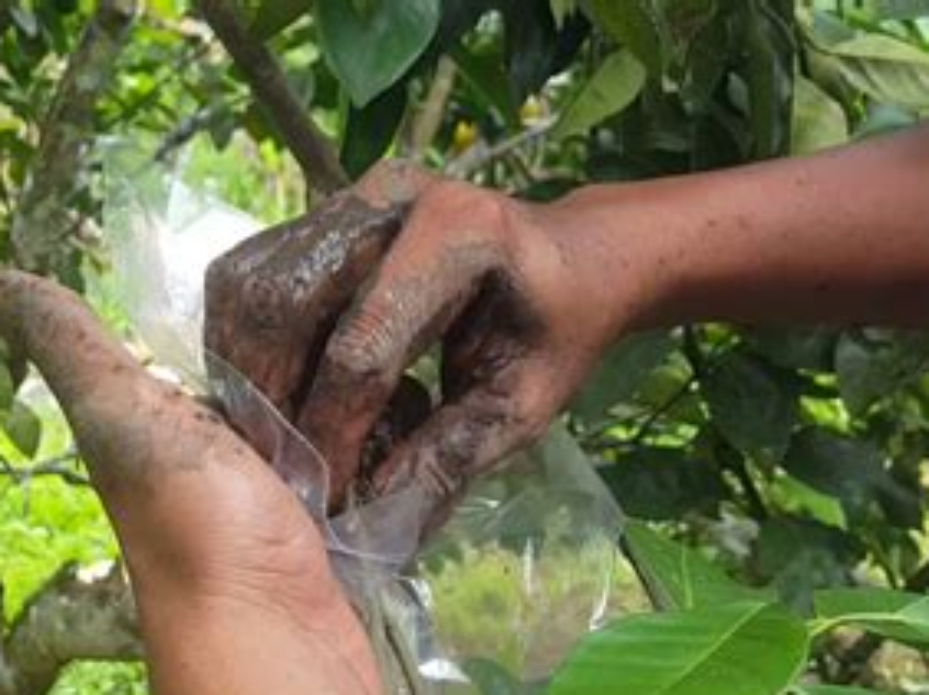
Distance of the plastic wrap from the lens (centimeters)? 125.1 centimetres
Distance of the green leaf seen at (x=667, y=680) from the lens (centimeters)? 92.4 centimetres
